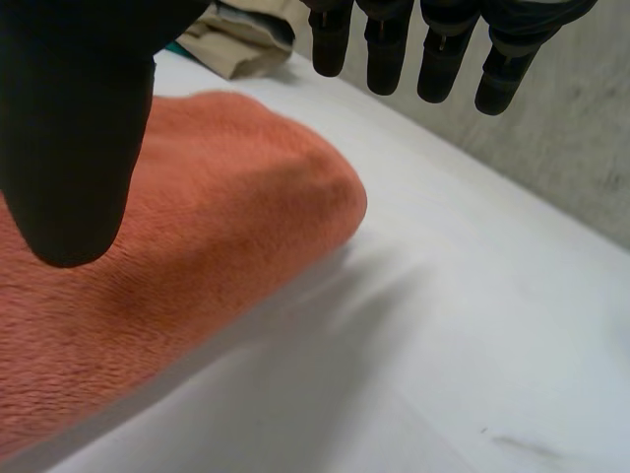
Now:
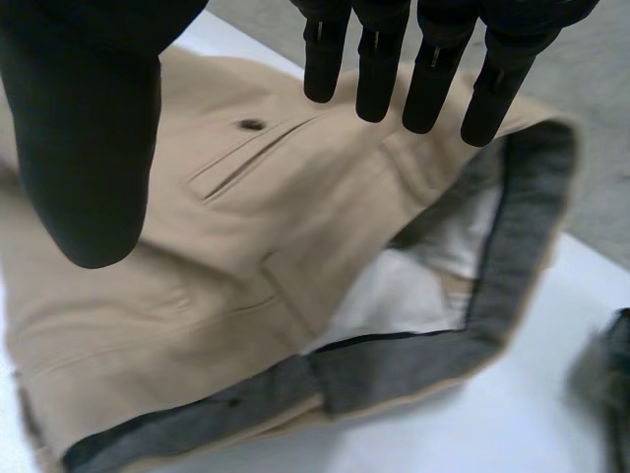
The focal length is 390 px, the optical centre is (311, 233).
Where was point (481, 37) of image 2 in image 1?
[616, 86]
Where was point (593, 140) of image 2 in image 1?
out of view
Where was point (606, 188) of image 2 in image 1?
out of view
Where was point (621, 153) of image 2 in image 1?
out of view
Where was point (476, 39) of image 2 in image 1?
[610, 88]
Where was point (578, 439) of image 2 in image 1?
out of view
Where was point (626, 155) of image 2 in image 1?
out of view
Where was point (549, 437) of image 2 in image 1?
out of view
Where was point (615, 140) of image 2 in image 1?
out of view
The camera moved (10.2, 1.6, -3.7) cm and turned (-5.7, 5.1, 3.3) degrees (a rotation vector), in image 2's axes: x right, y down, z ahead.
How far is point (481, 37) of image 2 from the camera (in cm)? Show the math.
In image 1: (616, 86)
Lens distortion: small
Without the rotation = (616, 86) rotated by (5.7, -5.1, -3.3) degrees = (566, 34)
Parallax in x = 566 - 481 = 85 px
Pixels from centre = 566 - 311 = 255 px
Depth = (focal length * move right - pixels from centre * move ahead) / parallax = (390 * 10.2 - 255 * (-3.7)) / 85 = (3978 - (-943.5)) / 85 = 4921.5 / 85 = 57.9 cm
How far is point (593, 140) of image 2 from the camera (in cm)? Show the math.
In image 1: out of view, so can't triangulate
Depth: about 54.1 cm
